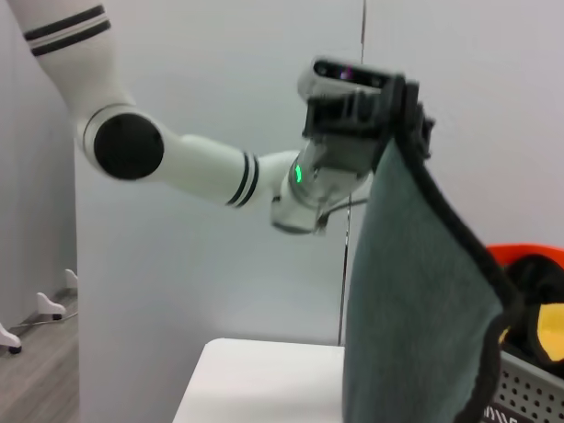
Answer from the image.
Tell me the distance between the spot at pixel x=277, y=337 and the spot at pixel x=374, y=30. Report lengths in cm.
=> Best guess: 44.8 centimeters.
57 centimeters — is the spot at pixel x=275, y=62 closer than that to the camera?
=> no
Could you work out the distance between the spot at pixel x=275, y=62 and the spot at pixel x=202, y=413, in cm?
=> Around 44.4 centimeters.
